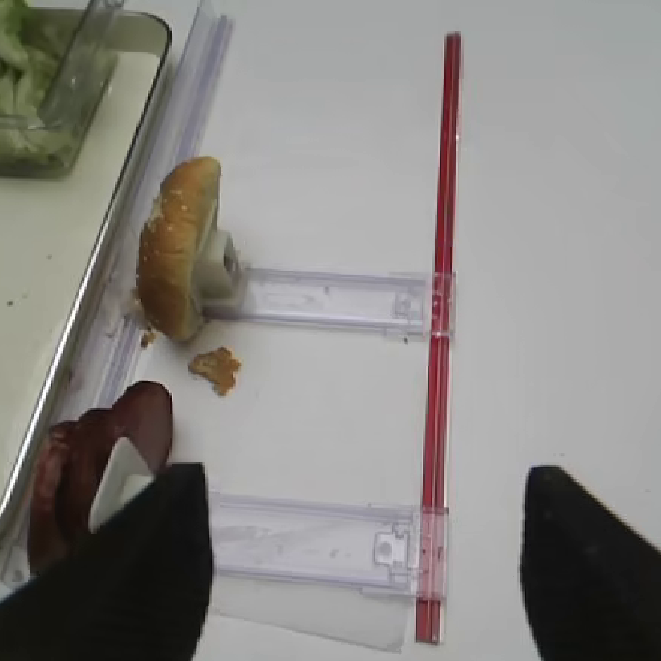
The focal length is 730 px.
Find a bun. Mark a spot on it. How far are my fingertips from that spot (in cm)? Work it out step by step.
Where the fingertips would meet: pixel (366, 521), depth ~ 11.9 cm
Bun: pixel (178, 226), depth ~ 32.7 cm
Ahead = object depth - fingertip depth = 32.7 - 11.9 = 20.8 cm
Right of the fingertips ~ -8.4 cm
Down from the fingertips ~ -7.5 cm
Straight-line distance = sqrt(ahead**2 + right**2 + down**2) = sqrt(20.8**2 + (-8.4)**2 + (-7.5)**2) = 23.7 cm
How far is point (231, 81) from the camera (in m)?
0.492
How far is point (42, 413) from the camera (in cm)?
34.6
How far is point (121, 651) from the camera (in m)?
0.083
